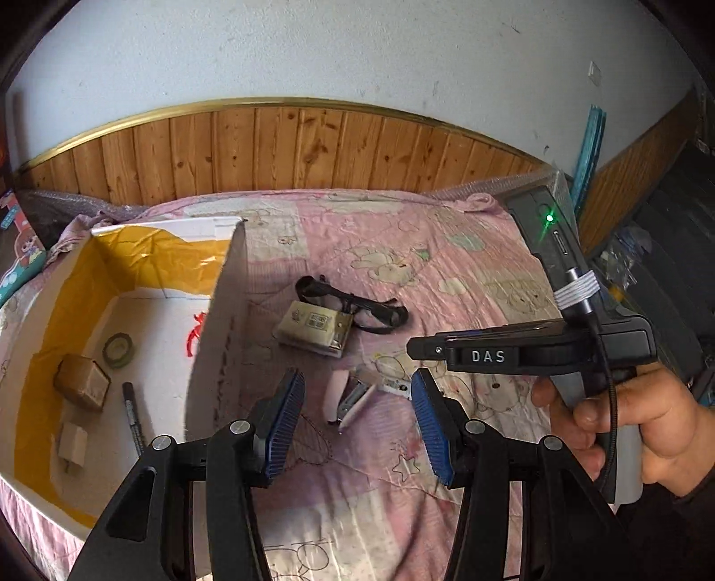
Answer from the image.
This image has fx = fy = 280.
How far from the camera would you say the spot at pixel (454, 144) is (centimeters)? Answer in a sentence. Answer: The range from the camera to the spot at pixel (454, 144) is 59.8 cm.
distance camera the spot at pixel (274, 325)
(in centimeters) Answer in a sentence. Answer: From the lens, the spot at pixel (274, 325) is about 32.0 cm away.
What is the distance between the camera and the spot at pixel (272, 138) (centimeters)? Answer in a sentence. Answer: The camera sees the spot at pixel (272, 138) at a depth of 47.8 cm.
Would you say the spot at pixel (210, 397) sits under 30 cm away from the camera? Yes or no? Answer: Yes
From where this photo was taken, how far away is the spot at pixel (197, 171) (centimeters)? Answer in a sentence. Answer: Looking through the camera, the spot at pixel (197, 171) is about 46.5 cm away.
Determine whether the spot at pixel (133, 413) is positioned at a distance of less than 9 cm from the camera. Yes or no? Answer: No
